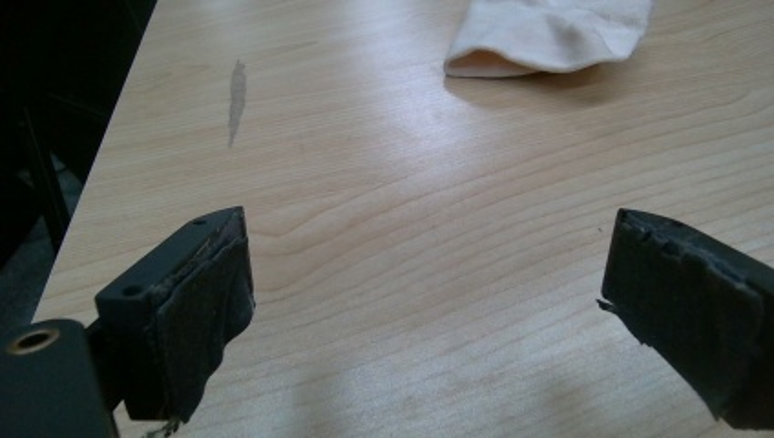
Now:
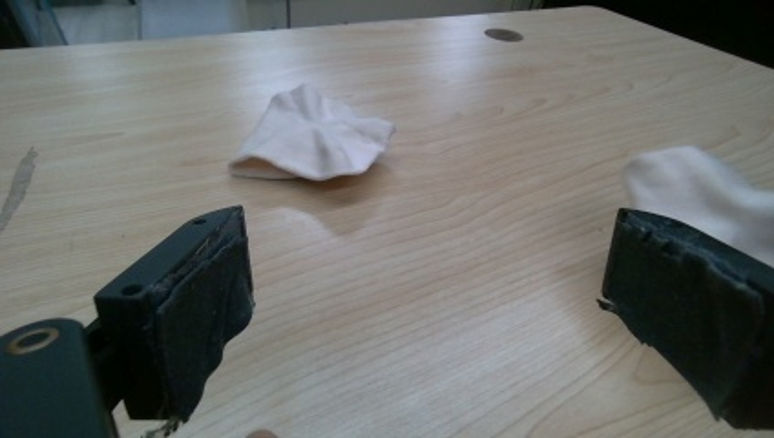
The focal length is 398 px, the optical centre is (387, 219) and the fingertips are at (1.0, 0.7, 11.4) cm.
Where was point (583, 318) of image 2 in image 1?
out of view
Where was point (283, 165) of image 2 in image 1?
[517, 57]
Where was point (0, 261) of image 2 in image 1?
[243, 162]
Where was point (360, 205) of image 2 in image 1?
[616, 103]
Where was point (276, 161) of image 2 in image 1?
[507, 53]
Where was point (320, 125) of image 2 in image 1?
[550, 10]
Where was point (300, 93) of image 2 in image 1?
out of view
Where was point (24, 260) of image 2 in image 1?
[262, 161]
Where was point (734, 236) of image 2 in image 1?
out of view
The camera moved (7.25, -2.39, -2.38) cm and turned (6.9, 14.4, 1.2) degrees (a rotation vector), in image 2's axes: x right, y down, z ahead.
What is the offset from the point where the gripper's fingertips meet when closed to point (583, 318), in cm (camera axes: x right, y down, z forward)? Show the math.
Same point in image 1: out of view, so can't triangulate
Estimated depth ≈ 18.7 cm
Right of the camera = (x - centre x) · depth / focal length = (583 - 387) · 18.7 / 398 = 9.2 cm
Down from the camera = (y - centre y) · depth / focal length = (318 - 219) · 18.7 / 398 = 4.7 cm
From the fingertips = (right, down, depth) - fingertips = (9.2, 4.7, 18.7) - (1.0, 0.7, 11.4) = (8.2, 4.0, 7.3) cm
Is that point where the fingertips would close? no
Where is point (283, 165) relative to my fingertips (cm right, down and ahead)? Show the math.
Same point in image 1: (517, 57)
Lens distortion: small
Corrected for the turn = (517, 57) rotated by (-6.9, -14.4, -1.2) degrees = (407, 115)
Disparity in x = 407 - 283 = 124 px
Pixels from centre = 407 - 387 = 20 px
Depth = (focal length · move right - pixels from centre · move ahead) / disparity = (398 · 7.25 - 20 · (-2.38)) / 124 = (2885.5 - (-47.6)) / 124 = 2933.1 / 124 = 23.7 cm
Right of the camera = (x - centre x) · depth / focal length = (283 - 387) · 23.7 / 398 = -6.2 cm
Down from the camera = (y - centre y) · depth / focal length = (165 - 219) · 23.7 / 398 = -3.2 cm
From the fingertips = (right, down, depth) - fingertips = (-6.2, -3.2, 23.7) - (1.0, 0.7, 11.4) = (-7.2, -3.9, 12.3) cm
Is that point where the fingertips would close? no
